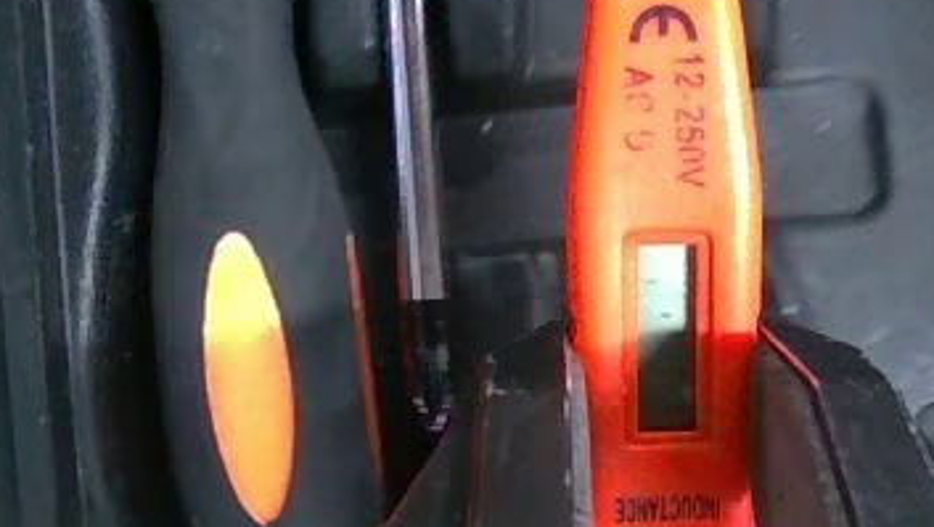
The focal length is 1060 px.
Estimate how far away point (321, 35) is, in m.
0.123
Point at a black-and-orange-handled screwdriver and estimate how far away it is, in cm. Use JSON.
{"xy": [257, 380], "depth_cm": 11.3}
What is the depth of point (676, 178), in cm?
9.0
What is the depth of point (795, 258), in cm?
13.5
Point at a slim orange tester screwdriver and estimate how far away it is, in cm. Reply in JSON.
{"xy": [652, 139], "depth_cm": 9.0}
